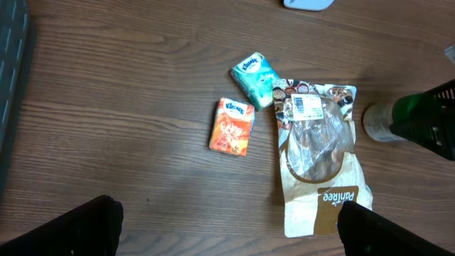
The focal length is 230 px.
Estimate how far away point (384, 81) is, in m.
0.428
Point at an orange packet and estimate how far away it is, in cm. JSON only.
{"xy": [234, 119], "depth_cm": 31.9}
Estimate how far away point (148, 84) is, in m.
0.330
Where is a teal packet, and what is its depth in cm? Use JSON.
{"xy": [254, 75], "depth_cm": 33.8}
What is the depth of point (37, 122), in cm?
29.2
